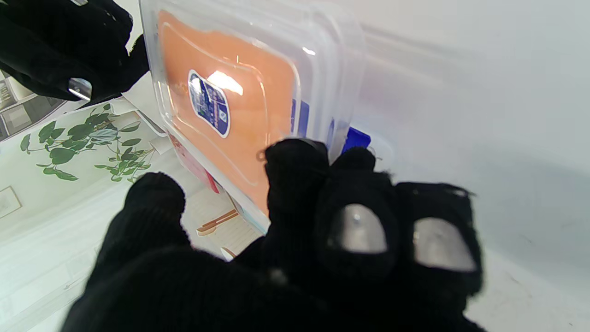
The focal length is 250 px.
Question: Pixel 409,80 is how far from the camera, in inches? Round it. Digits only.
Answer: 6

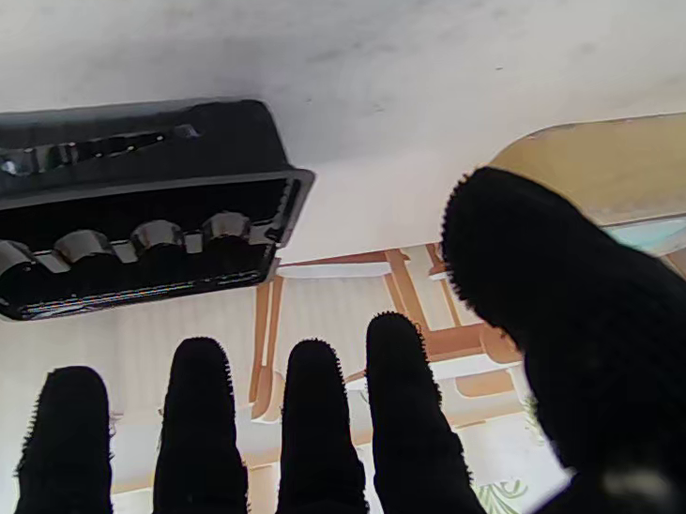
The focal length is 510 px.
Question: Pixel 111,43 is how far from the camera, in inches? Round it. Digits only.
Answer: 6

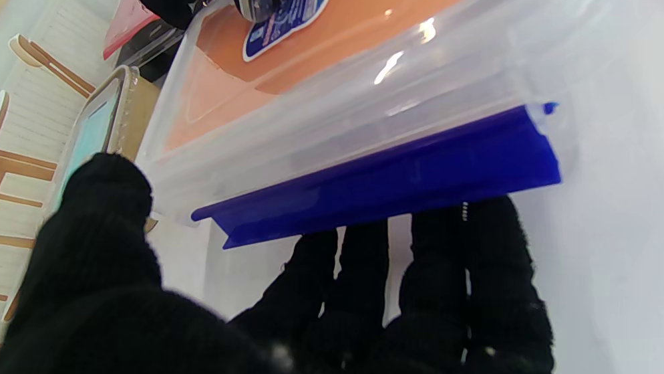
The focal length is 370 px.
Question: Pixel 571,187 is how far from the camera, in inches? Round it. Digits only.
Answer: 6

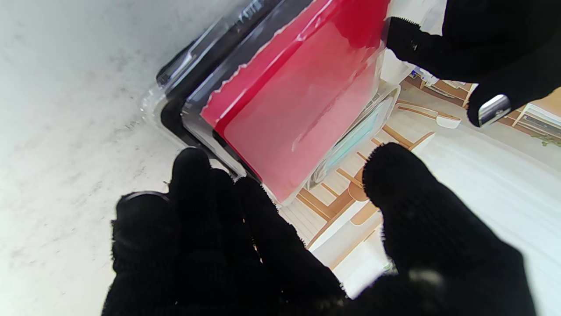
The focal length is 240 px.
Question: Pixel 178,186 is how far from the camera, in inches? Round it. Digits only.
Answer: 4

